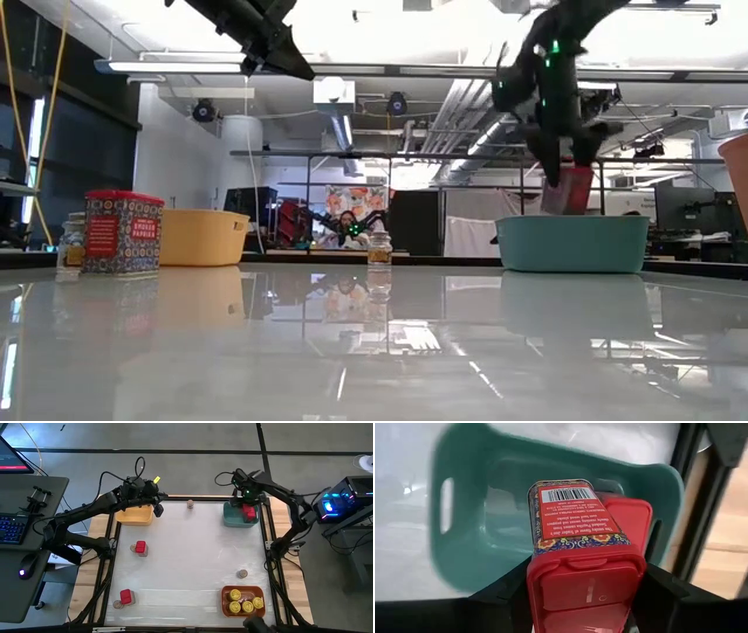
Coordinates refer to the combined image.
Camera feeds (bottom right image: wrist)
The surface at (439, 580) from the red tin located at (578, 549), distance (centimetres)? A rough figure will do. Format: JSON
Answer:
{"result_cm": 26}
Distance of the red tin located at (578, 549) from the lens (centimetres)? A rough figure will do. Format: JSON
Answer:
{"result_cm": 7}
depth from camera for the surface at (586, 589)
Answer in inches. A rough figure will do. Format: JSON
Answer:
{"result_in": 3}
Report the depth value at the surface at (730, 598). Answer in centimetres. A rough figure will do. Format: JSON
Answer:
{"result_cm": 32}
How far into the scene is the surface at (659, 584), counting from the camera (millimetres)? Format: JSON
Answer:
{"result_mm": 68}
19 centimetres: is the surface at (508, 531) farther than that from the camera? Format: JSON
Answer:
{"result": true}
